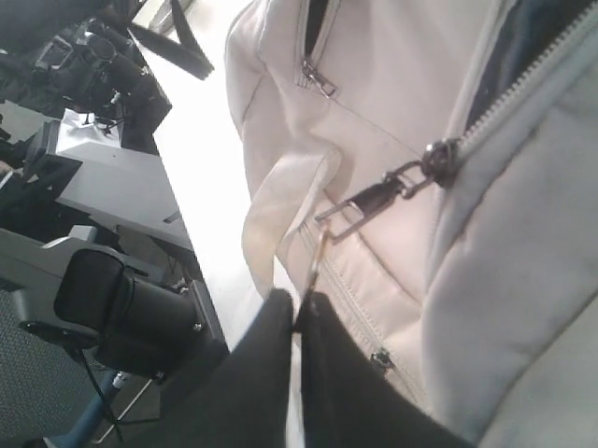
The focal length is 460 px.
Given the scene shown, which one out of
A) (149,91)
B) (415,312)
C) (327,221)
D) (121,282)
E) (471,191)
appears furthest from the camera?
(149,91)

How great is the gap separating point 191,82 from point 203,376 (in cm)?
78.7

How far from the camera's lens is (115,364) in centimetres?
50.8

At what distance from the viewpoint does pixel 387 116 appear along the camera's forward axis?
324 millimetres

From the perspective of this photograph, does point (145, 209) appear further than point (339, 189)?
Yes

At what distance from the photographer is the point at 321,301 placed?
10.8 cm

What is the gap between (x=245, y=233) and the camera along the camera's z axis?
0.380 meters

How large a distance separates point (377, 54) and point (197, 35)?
1101mm

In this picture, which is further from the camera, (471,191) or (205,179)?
(205,179)

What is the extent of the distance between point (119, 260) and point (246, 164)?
210 mm

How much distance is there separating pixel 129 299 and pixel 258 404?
1.538 feet

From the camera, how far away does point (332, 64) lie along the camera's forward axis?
35.7 cm

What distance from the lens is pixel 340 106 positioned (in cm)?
35.8

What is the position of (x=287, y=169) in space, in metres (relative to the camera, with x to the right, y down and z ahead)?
(-0.009, -0.028, 0.365)

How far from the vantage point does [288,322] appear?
0.097 metres

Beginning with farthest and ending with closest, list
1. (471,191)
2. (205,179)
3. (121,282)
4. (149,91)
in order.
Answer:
(149,91), (205,179), (121,282), (471,191)

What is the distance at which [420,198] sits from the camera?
287 millimetres

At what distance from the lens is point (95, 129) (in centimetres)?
166.2

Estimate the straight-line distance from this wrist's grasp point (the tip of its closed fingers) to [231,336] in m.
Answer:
0.415

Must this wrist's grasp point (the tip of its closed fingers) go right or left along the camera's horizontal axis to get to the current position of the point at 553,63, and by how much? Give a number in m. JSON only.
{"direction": "right", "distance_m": 0.082}

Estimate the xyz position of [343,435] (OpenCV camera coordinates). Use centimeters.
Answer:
(0.6, 3.0, 6.1)

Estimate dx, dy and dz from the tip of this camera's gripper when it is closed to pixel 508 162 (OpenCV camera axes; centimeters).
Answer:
(7.5, -4.7, 4.4)

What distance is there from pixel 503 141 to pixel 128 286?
0.441 meters

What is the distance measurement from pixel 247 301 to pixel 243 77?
0.255m

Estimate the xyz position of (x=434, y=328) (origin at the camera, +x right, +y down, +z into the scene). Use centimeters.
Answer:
(5.6, 5.1, 19.0)

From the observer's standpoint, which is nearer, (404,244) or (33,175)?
(404,244)

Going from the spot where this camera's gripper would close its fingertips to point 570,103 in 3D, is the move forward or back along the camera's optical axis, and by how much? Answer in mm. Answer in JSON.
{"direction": "forward", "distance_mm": 30}
